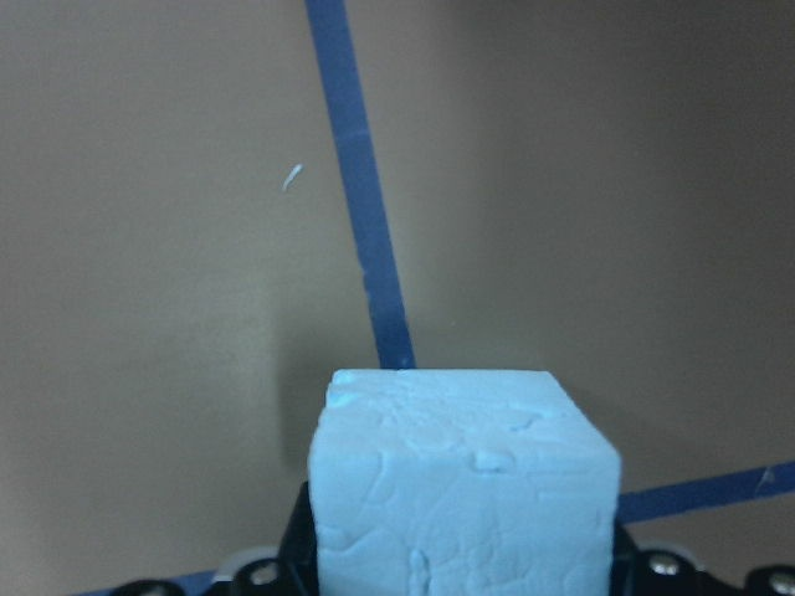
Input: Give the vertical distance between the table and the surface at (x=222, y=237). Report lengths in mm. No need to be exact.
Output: Its height is 0 mm.
